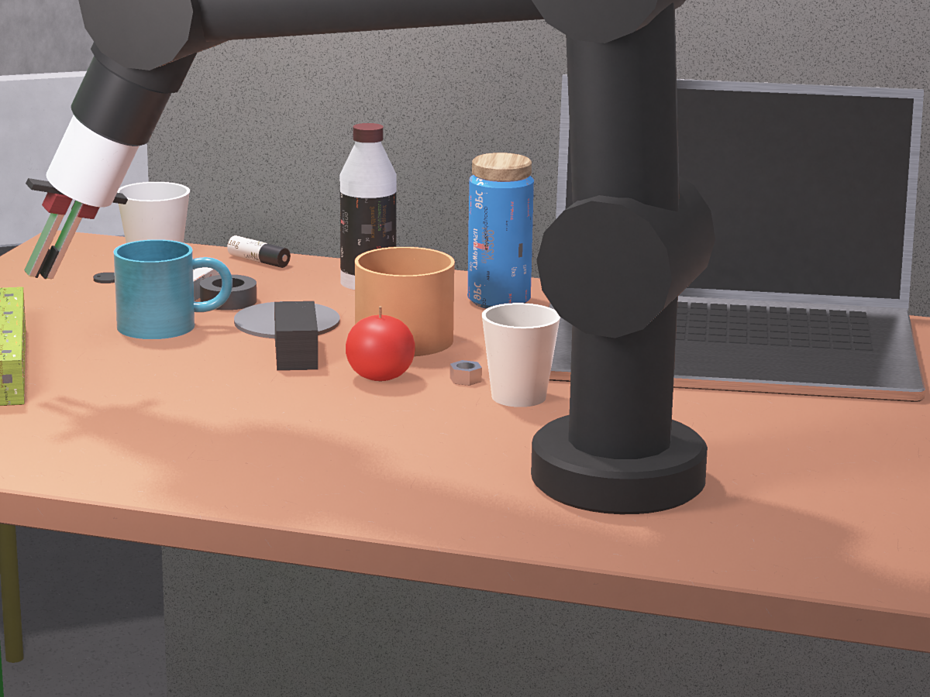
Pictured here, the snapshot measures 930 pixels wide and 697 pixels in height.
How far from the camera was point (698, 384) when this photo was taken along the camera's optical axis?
1.866 metres

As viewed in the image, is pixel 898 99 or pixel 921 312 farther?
pixel 921 312

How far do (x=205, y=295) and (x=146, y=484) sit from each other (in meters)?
0.438

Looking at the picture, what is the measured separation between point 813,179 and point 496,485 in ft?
1.855

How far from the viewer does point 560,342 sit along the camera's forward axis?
194.6 centimetres

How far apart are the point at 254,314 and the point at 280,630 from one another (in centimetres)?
81.3

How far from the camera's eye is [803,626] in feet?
4.881

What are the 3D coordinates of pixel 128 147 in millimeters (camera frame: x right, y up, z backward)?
(-280, 168, -1766)

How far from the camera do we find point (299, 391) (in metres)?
1.850

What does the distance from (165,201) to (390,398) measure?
1.428 ft

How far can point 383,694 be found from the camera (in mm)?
2728

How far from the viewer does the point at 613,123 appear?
1.540 m

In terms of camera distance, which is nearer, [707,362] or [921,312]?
[707,362]

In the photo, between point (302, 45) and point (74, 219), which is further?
point (302, 45)

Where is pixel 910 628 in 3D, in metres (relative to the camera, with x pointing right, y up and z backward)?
(0.308, -0.194, -1.466)

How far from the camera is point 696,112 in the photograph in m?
2.052

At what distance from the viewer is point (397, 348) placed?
1850 millimetres

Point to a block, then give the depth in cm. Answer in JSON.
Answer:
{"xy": [296, 335], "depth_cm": 189.0}
